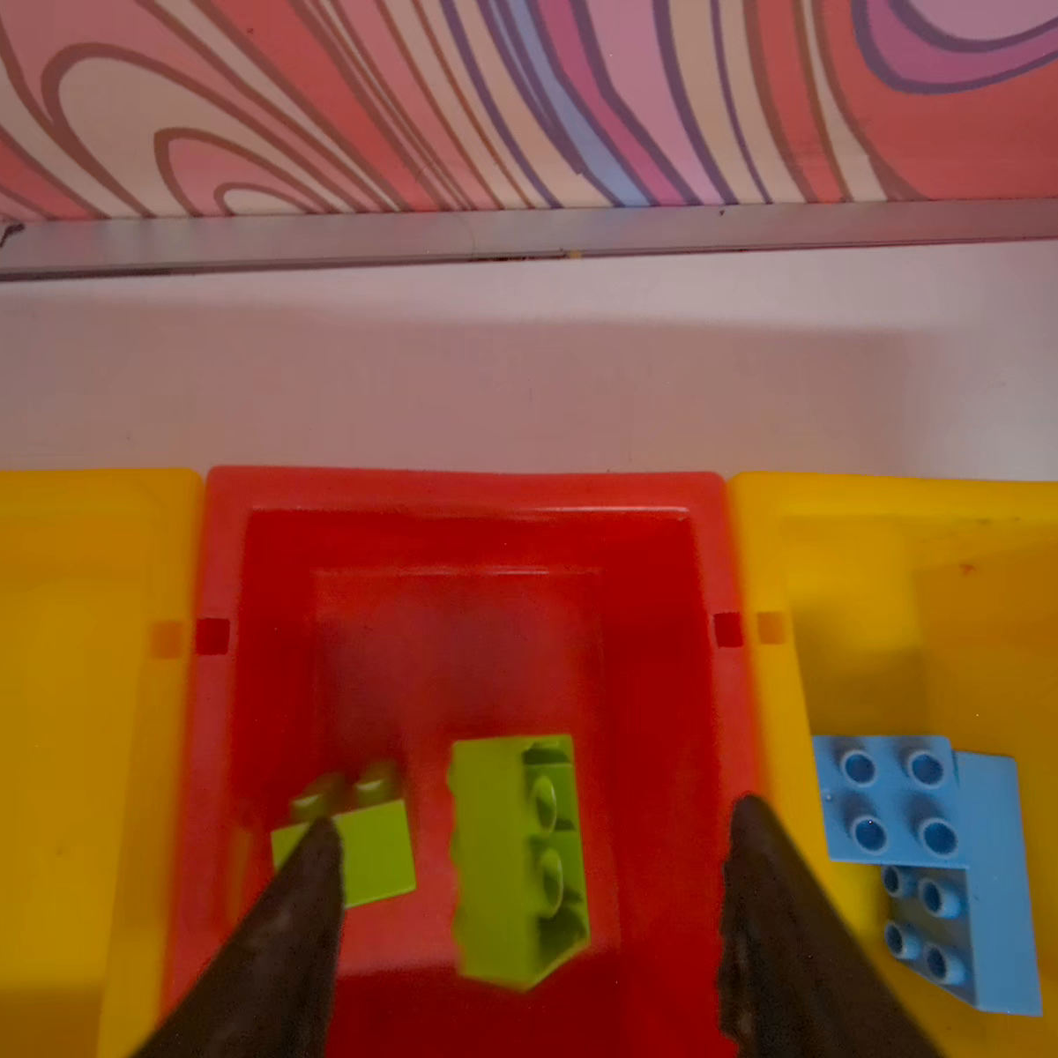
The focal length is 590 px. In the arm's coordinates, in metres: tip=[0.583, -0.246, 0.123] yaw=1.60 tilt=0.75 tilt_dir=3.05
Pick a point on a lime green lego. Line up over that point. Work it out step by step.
Lime green lego: at (516, 861)
Going straight down, the gripper lands at: (442, 783)
Offset right in the image ≈ 0.015 m
Offset up in the image ≈ -0.011 m
Image right, in the arm's axes = (cos(yaw), sin(yaw)) = (cos(1.60), sin(1.60)) = (-0.029, 1.000)
Image up, in the arm's axes = (-sin(yaw), cos(yaw)) = (-1.000, -0.029)
Move = offset right · image right + offset up · image up = 0.015 · (-0.029, 1.000) + (-0.011) · (-1.000, -0.029) = (0.011, 0.015) m
New position = tip + move = (0.583, -0.246) + (0.011, 0.015) = (0.594, -0.231) m
Length of the move = √(0.011² + 0.015²) = 0.019 m
Lined up before moving (within 0.02 m)? 0.019 < 0.02, so yes
